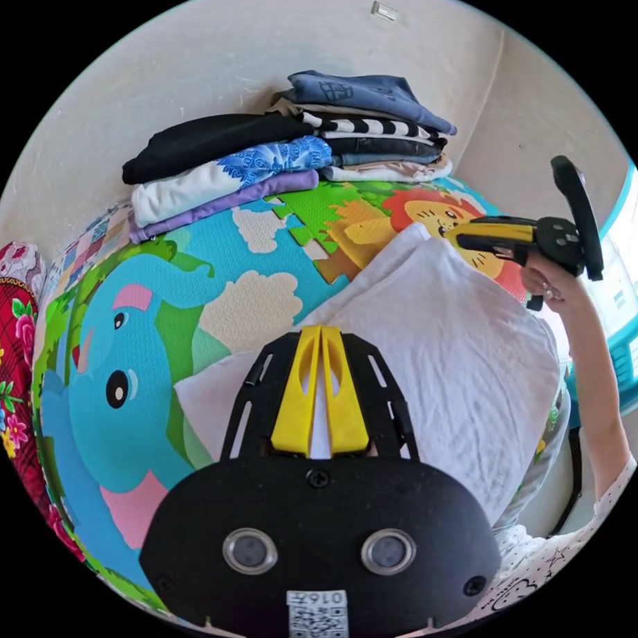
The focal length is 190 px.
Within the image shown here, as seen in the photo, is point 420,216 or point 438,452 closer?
point 438,452

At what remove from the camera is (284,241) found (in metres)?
0.290

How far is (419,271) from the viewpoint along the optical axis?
23.3 cm

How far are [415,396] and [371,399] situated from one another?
120 mm

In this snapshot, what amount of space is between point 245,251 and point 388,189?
1.316ft

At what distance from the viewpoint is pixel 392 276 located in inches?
8.86

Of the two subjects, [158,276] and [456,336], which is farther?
[158,276]

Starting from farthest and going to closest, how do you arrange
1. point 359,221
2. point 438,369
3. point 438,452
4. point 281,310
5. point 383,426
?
point 359,221 > point 281,310 > point 438,369 > point 438,452 > point 383,426

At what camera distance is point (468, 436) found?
0.141 metres

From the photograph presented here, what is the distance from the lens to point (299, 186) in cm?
35.8

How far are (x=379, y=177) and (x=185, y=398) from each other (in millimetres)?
611

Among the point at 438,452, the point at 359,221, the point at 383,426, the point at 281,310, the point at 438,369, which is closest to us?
the point at 383,426

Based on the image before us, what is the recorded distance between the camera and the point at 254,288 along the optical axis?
24.3 cm

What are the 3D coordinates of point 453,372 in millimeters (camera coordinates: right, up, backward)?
(146, -57, -174)

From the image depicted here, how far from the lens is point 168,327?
0.686ft

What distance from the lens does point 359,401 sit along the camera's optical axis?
0.073m

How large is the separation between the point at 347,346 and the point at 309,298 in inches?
5.75

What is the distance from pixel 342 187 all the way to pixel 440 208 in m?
0.258

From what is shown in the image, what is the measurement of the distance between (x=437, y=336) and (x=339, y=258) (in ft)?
0.562

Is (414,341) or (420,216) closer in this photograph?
(414,341)

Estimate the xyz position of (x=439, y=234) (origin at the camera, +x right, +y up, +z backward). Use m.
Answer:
(0.243, 0.173, -0.328)

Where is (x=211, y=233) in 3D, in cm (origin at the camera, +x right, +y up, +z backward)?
(-19.0, 15.2, -29.6)

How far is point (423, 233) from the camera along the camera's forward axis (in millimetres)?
284
